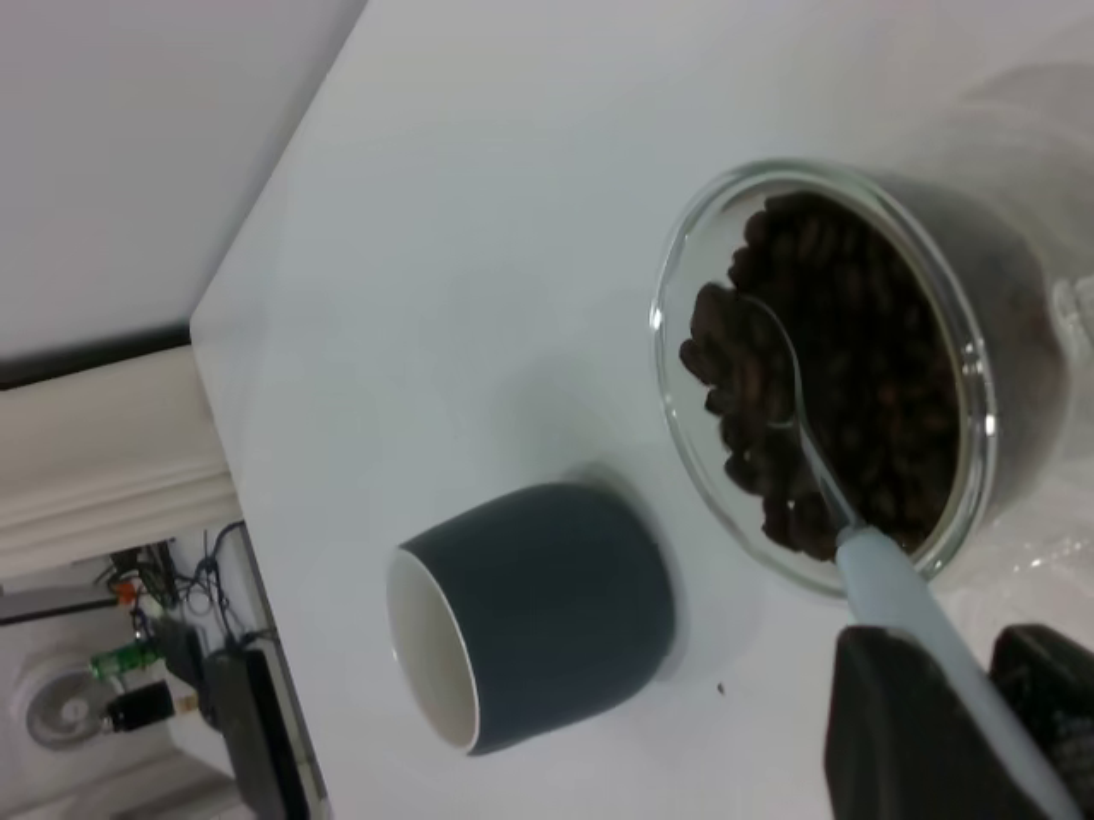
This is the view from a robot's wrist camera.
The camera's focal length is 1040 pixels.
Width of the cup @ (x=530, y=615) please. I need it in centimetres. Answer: Approximately 11.1 cm.
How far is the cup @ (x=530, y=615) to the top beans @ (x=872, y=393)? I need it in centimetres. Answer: Approximately 18.6 cm.
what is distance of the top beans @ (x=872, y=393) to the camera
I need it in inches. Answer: Approximately 7.8 in.
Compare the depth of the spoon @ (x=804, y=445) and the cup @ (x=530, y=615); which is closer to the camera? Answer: The spoon.
